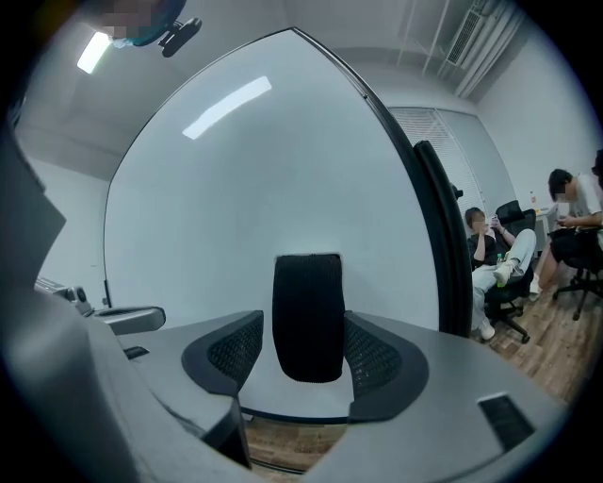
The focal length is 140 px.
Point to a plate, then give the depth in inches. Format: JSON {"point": null, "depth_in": null}
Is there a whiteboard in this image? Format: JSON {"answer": true}
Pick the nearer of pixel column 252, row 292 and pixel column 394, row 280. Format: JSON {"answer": "pixel column 394, row 280"}
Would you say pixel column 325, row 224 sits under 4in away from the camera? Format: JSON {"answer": false}
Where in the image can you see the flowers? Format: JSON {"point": null}
